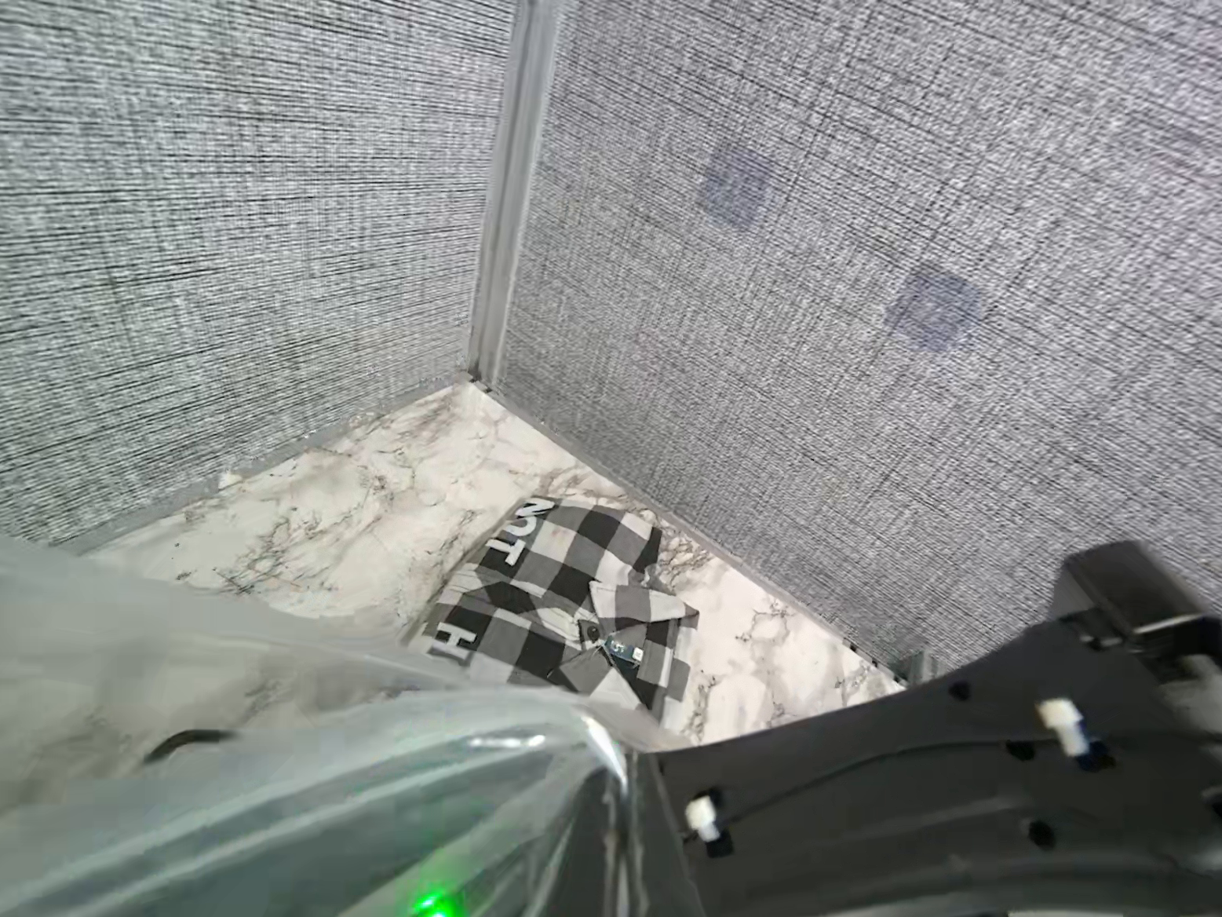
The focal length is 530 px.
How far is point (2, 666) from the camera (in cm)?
35.1
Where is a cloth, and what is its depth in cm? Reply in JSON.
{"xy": [551, 610], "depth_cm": 51.2}
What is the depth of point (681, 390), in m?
0.669
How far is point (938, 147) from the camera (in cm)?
45.4
